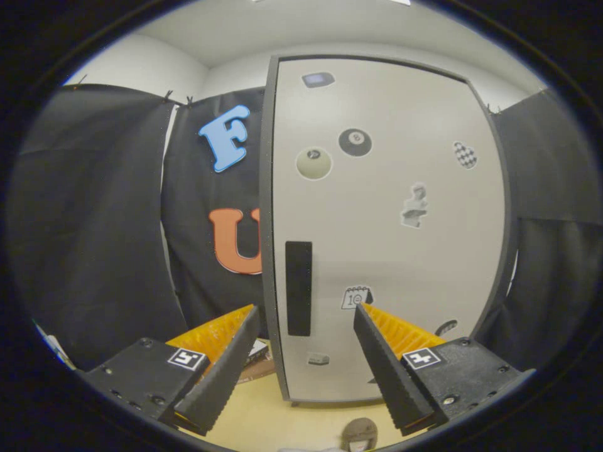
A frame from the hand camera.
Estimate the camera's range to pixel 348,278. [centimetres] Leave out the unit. 25.5
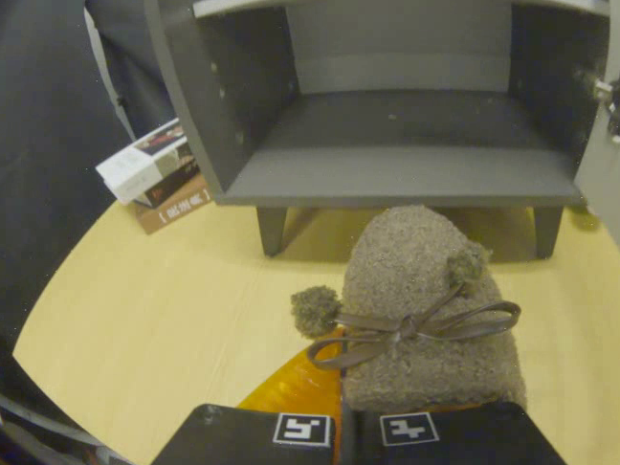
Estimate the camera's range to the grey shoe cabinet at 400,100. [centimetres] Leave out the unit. 40.7
